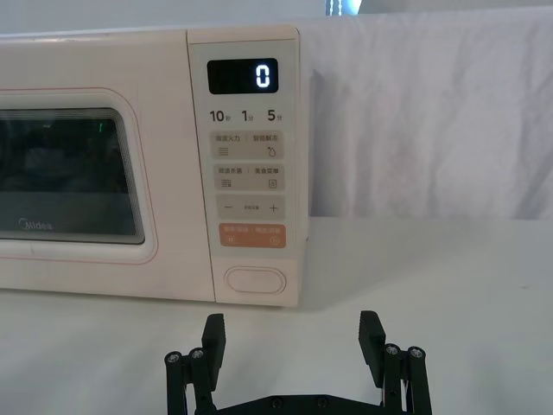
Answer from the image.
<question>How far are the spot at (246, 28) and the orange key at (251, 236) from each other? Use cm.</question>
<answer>16.2 cm</answer>
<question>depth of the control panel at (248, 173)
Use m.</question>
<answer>0.276 m</answer>
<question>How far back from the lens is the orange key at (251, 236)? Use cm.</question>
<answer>29.7 cm</answer>
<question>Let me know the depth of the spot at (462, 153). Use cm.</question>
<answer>57.2 cm</answer>
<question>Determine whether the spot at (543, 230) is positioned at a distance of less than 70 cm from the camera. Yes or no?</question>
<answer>Yes</answer>
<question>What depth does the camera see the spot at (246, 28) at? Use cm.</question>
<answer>24.1 cm</answer>
